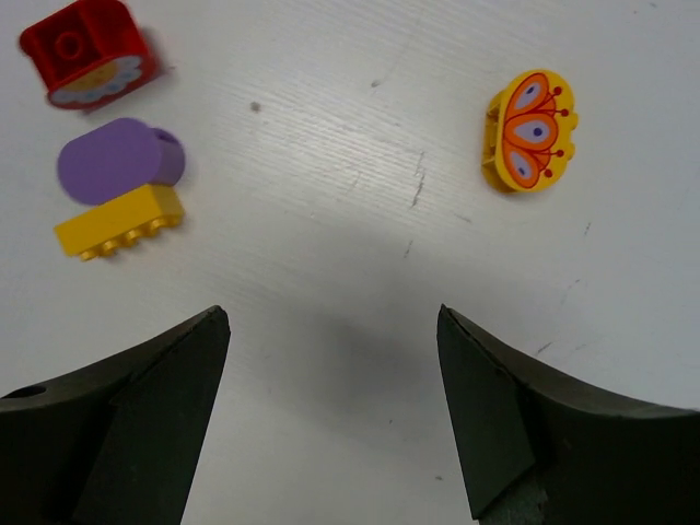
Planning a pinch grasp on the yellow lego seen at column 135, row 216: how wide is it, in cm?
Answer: 2.7 centimeters or so.
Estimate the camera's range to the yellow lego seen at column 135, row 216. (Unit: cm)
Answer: Approximately 24.1 centimeters.
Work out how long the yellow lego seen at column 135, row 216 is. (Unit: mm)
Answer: 70 millimeters.
